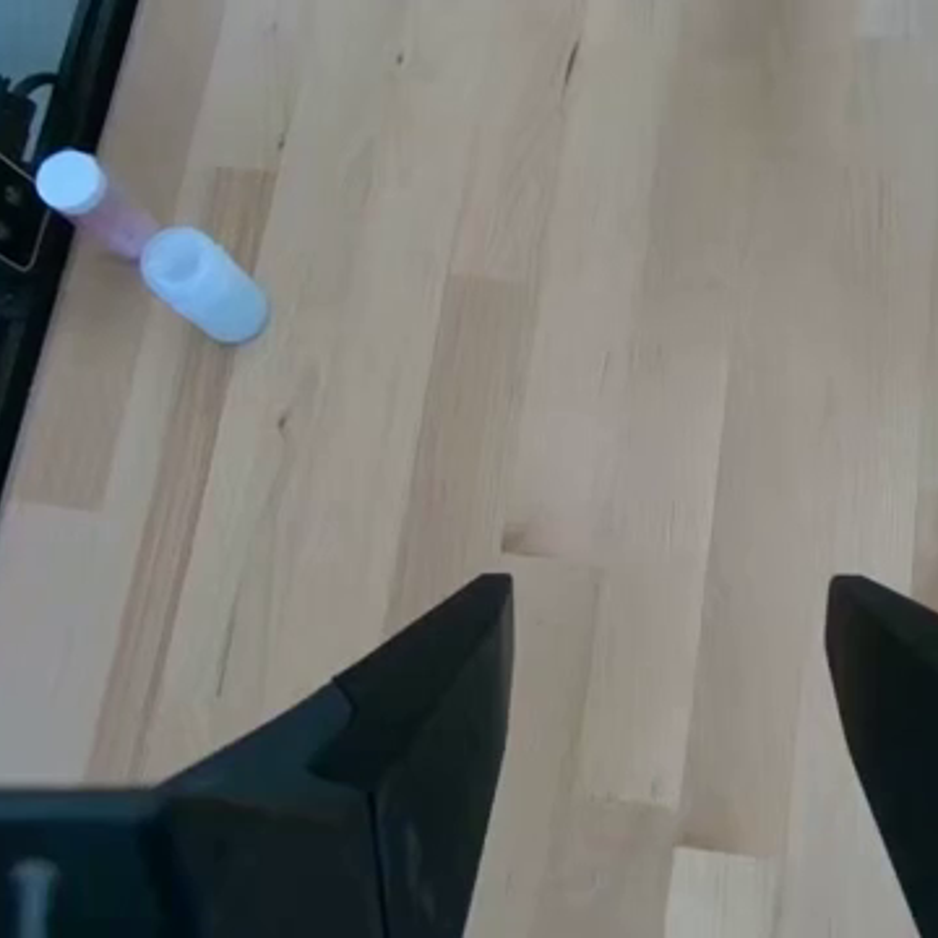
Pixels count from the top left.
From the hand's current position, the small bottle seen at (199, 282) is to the left.
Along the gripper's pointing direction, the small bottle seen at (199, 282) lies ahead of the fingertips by 10.3 inches.
